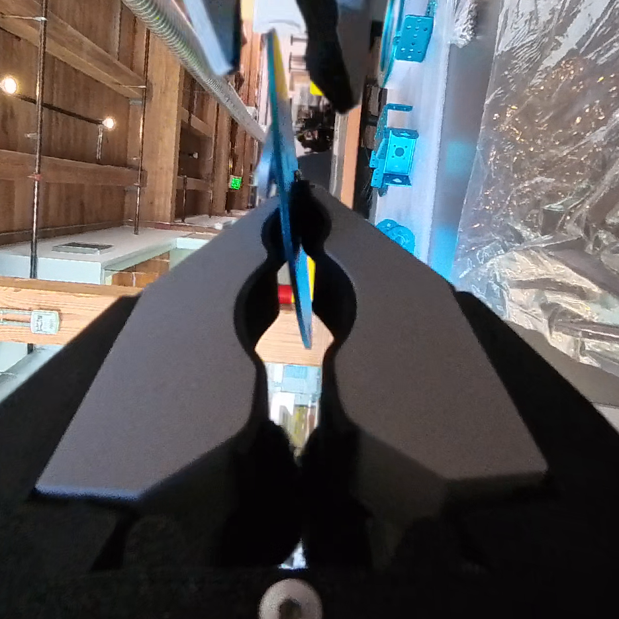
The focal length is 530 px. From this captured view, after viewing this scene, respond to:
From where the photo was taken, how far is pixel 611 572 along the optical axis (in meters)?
0.06

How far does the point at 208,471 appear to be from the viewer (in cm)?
7.0

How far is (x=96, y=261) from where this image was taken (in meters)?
4.19

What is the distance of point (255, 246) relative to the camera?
0.11m

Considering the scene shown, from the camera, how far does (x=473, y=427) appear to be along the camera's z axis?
0.07m

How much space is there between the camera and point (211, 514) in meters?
0.07

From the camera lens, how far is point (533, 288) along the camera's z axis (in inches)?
8.48

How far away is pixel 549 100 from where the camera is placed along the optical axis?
0.20 meters
